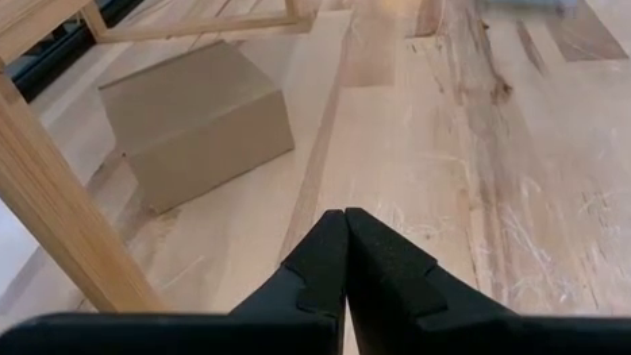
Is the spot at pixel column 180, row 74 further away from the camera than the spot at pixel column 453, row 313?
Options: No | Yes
Yes
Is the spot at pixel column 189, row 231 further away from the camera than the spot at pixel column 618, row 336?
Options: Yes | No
Yes
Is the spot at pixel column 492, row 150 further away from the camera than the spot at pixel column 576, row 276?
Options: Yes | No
Yes
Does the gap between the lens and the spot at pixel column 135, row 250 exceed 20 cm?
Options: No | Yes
Yes
